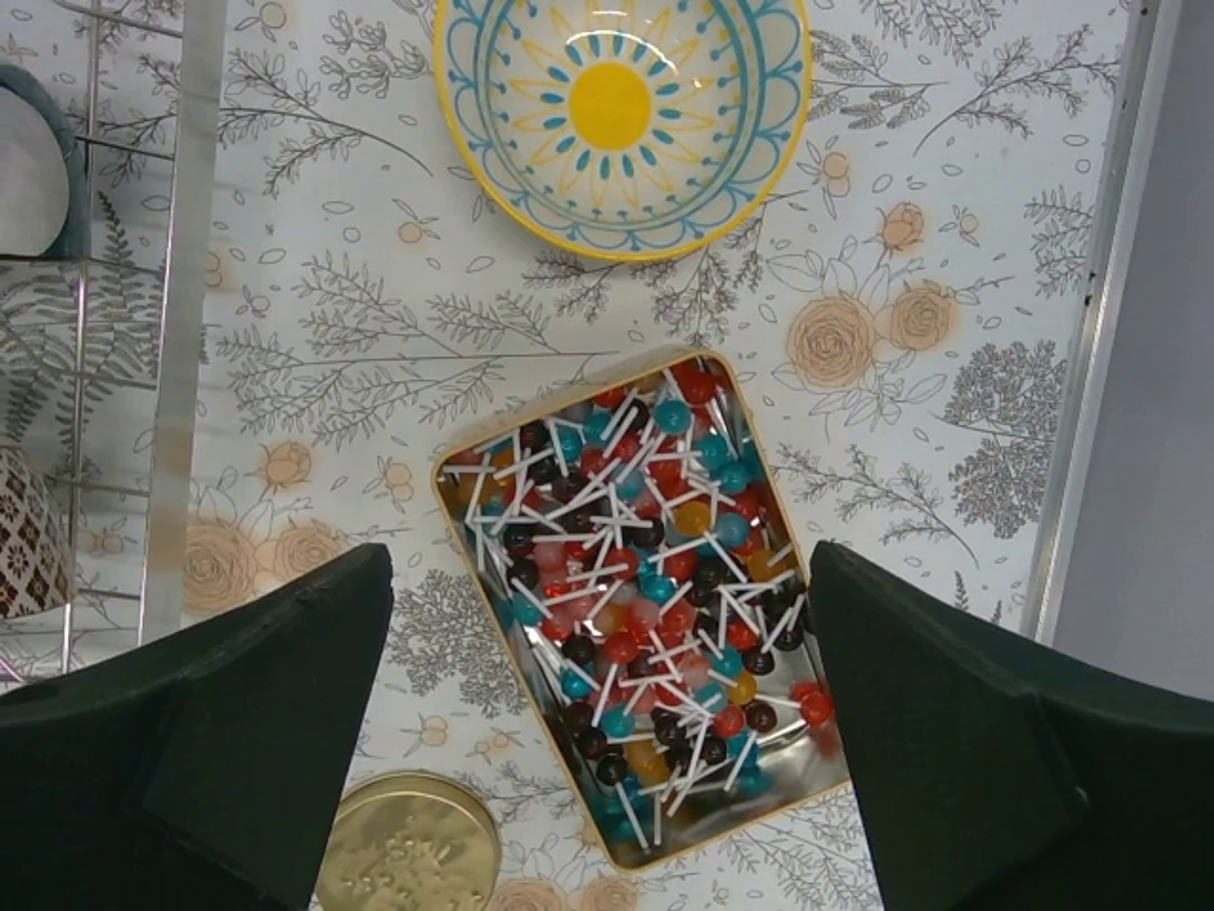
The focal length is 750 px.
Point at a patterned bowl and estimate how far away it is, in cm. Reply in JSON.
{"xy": [621, 114], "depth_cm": 28.2}
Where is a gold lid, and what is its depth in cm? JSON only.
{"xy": [408, 855], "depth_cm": 33.3}
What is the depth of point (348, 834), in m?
0.328
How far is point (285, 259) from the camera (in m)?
0.289
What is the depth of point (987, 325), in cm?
32.4
